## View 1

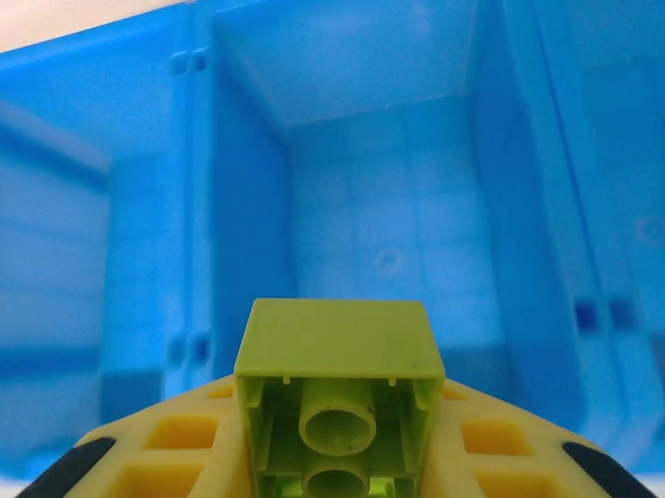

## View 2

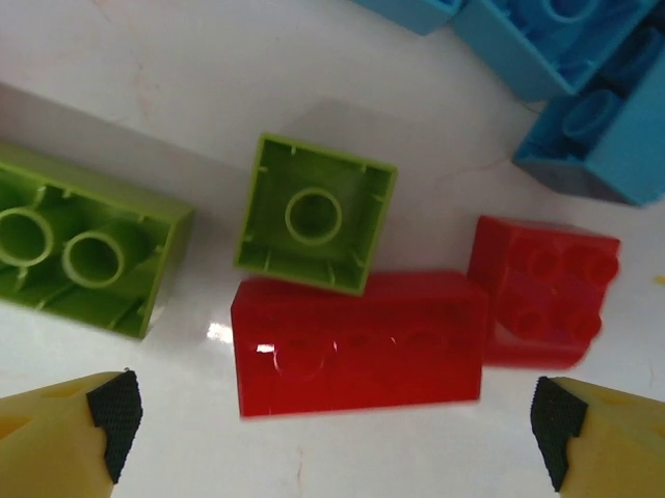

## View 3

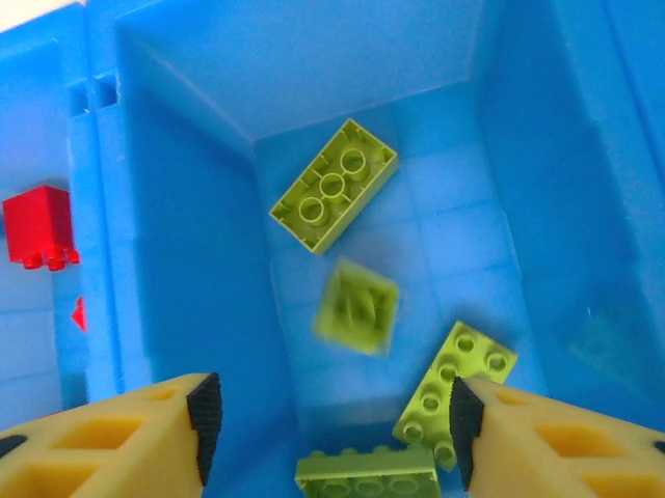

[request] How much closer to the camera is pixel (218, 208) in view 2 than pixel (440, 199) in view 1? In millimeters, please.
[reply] 149
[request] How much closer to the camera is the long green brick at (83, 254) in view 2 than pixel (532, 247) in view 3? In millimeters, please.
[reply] 73
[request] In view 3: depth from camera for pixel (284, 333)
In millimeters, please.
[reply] 221
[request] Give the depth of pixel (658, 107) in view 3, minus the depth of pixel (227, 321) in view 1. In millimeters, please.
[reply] -74
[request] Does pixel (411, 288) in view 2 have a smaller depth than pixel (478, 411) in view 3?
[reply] no
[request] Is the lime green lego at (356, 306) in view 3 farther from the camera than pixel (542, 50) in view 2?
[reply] yes
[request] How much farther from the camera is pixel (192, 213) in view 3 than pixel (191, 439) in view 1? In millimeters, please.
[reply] 90
